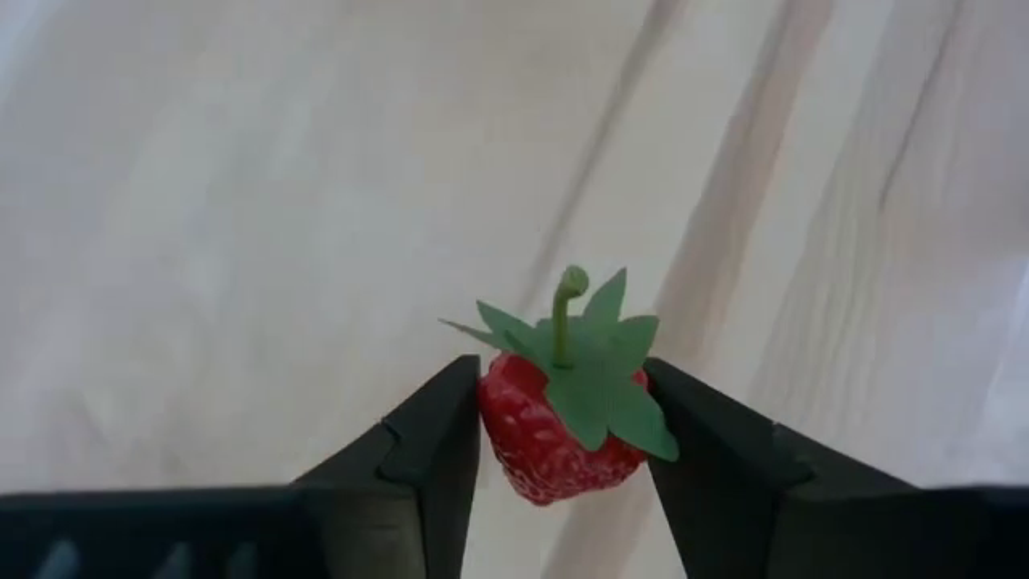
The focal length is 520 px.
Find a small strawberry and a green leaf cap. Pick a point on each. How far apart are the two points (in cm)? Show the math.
Small strawberry: pixel (573, 418), depth ≈ 8.2 cm
Green leaf cap: pixel (587, 348), depth ≈ 9.1 cm
Gap across the image ≈ 1.1 cm
Depth gap = 9.1 − 8.2 = 0.9 cm
Distance = √(gap across the image² + depth gap²) = √(1.1² + 0.9²) = 1.4 cm
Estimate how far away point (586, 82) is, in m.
0.20
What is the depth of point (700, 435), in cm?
7.8
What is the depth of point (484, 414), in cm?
9.1
